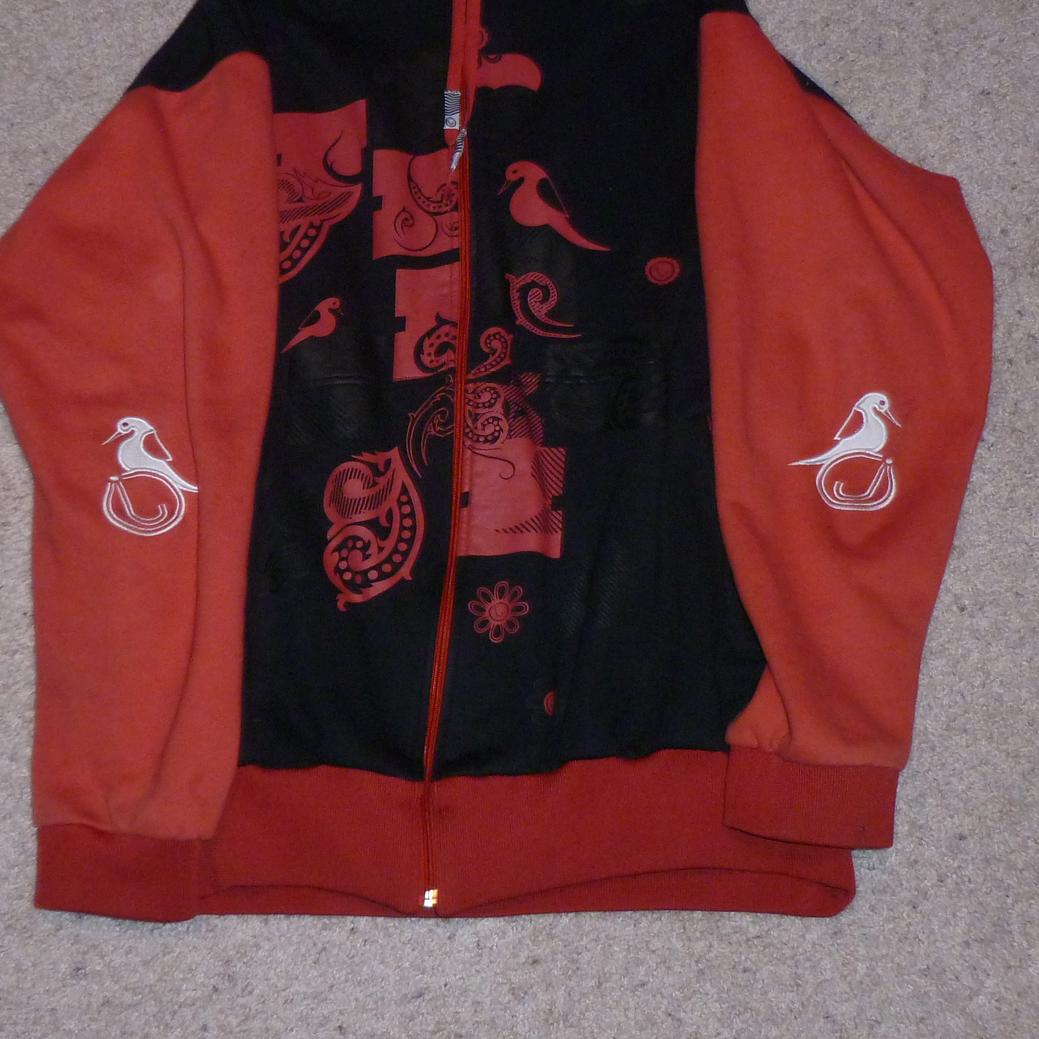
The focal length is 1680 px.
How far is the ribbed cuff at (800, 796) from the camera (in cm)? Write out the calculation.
Opposite edges: (726, 785), (895, 810)
Real span: about 10.9 cm
Span in pixels = sqrt((895 - 726)^2 + (810 - 785)^2) = 171 px
Depth = focal length * real span / span in pixels = 1680 * 10.9 / 171 = 107.1 cm
